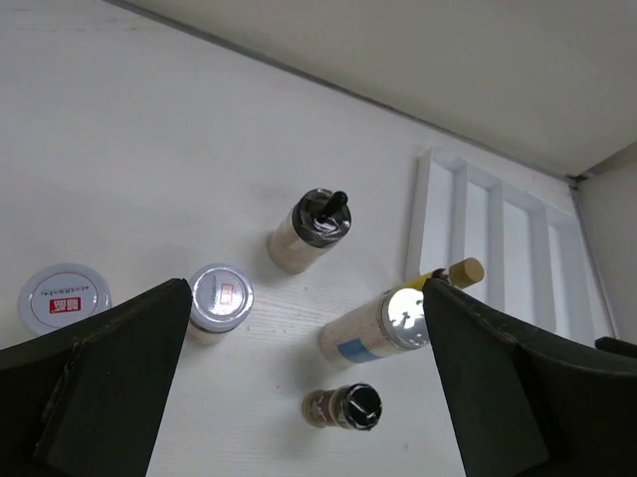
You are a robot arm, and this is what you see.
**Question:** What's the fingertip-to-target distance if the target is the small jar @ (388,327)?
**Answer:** Around 8.7 inches

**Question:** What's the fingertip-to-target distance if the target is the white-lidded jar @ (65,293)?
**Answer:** Around 9.7 inches

